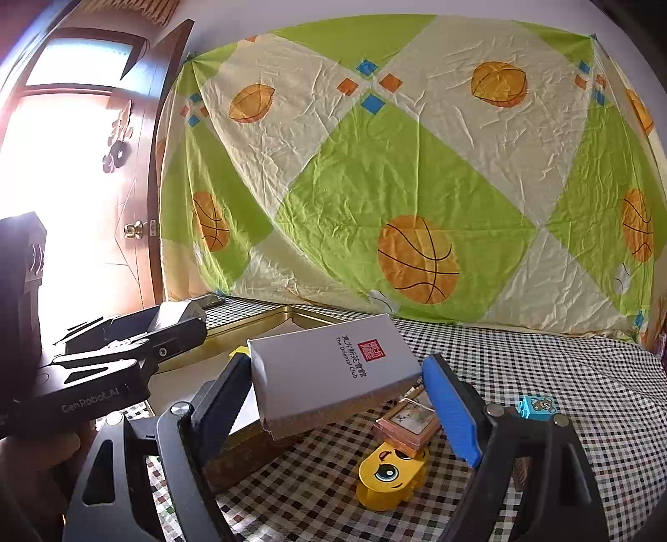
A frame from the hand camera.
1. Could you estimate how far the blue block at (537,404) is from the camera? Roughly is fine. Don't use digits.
Eighteen centimetres
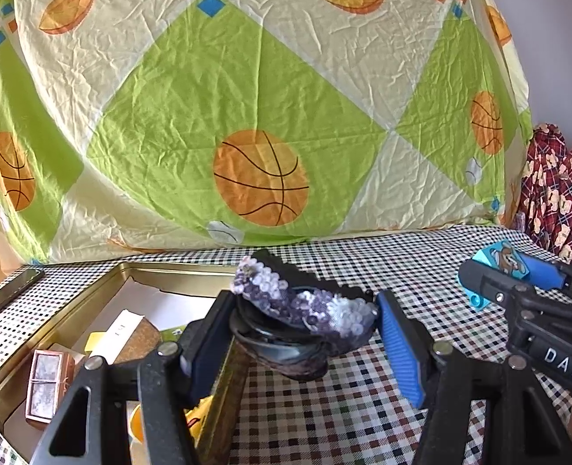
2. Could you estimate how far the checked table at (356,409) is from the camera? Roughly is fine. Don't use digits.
Seventeen centimetres
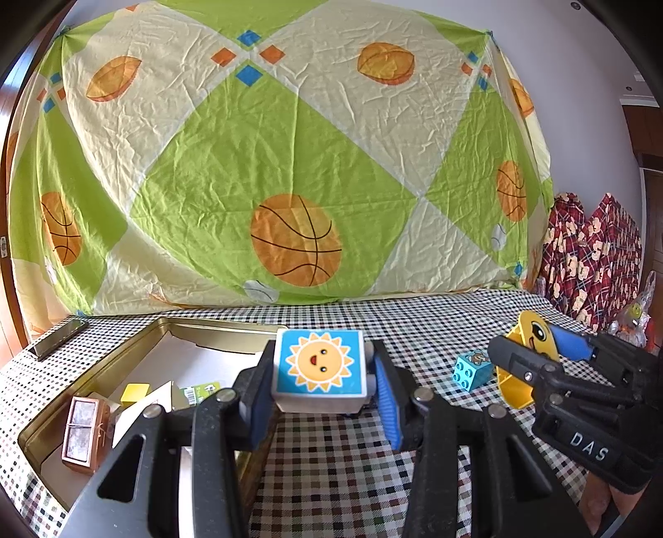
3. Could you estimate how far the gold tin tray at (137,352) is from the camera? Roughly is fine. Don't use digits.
Twenty-five centimetres
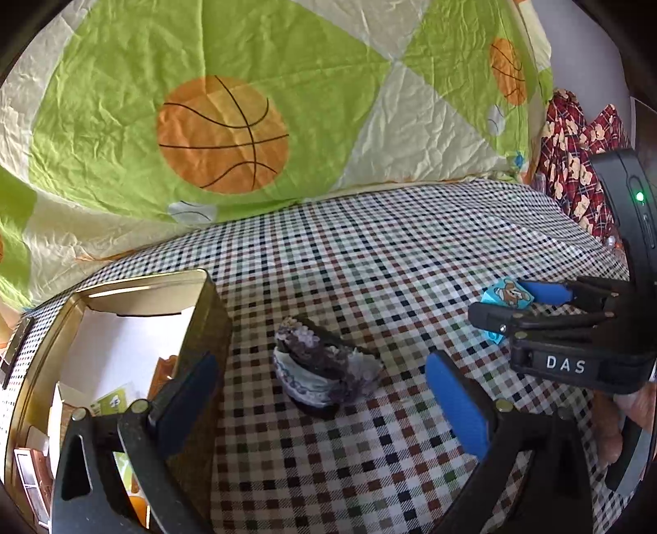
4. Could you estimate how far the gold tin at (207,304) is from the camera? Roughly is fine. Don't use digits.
Fifteen centimetres
